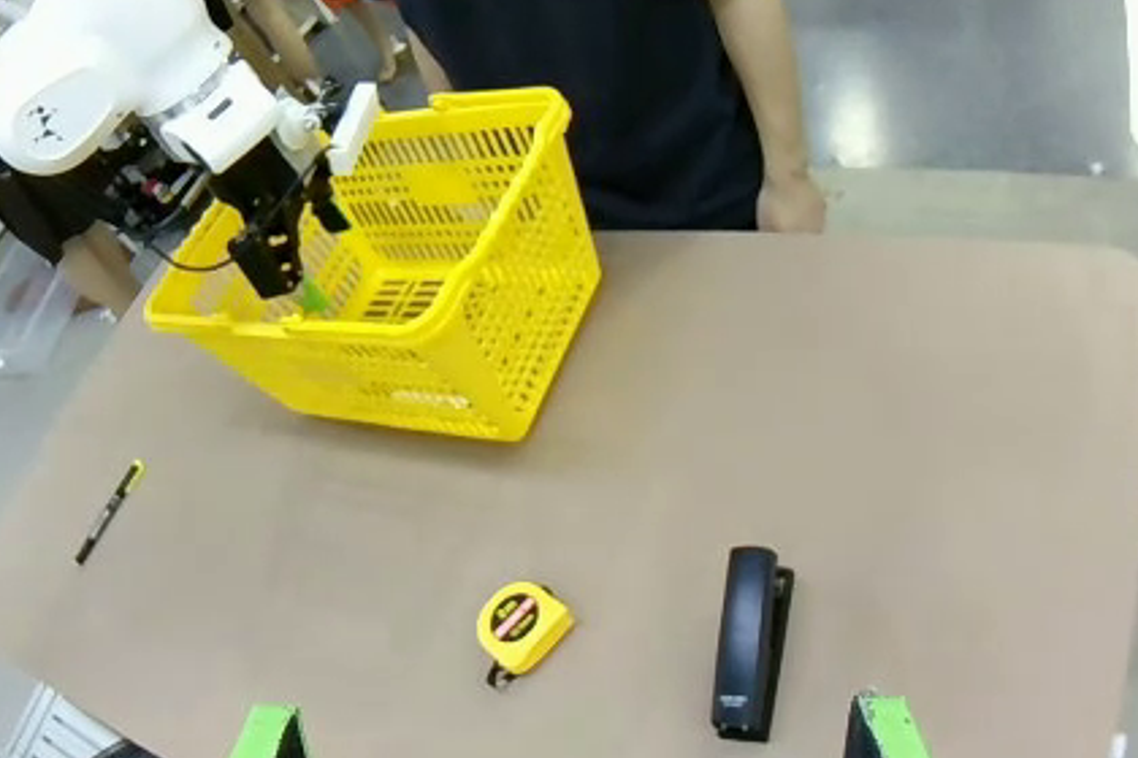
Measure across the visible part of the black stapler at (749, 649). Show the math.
Actual size ≈ 12.0 cm
Opposite edges: (736, 740), (764, 548)
Size in the image = √((764 − 736)² + (740 − 548)²) = 194 px
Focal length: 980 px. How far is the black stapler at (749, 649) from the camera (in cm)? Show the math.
Distance = focal length × actual size ÷ size in the image = 980 × 12.0 ÷ 194 = 60.6 cm
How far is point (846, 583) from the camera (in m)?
0.62
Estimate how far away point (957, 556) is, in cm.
59.7
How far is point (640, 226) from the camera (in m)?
1.10
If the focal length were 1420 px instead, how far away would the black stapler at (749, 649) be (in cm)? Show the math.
Distance = focal length × actual size ÷ size in the image = 1420 × 12.0 ÷ 194 = 87.8 cm
